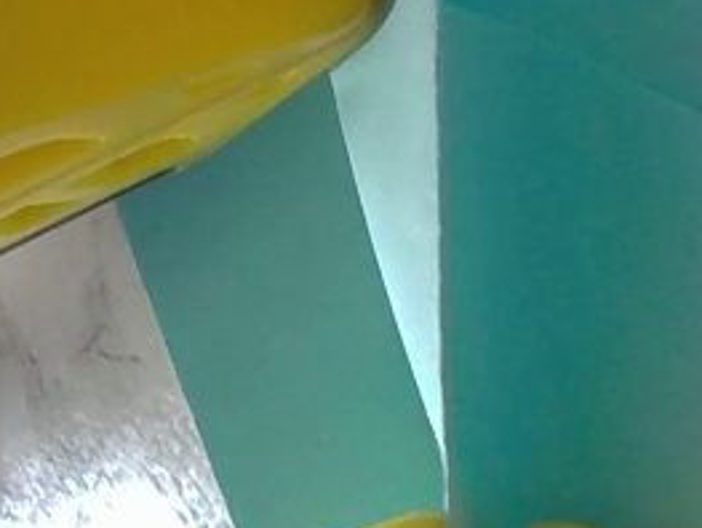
**Question:** From this vantage point, how far off is the point at (166, 284)? Reply in plain English.
**Answer:** Depth: 5.5 inches.

**Question:** Is the point at (607, 518) nearer the camera than the point at (278, 305), or is it the reverse? Reply in plain English.
**Answer:** The point at (607, 518) is nearer.

**Question:** Tell me the distance between the point at (166, 284) and the point at (372, 364). Reply in plain English.
**Answer:** I'd say 1.4 inches.

**Question:** I need to know: is the point at (372, 364) nearer the camera than the point at (692, 502) is? Yes or no?
**Answer:** No

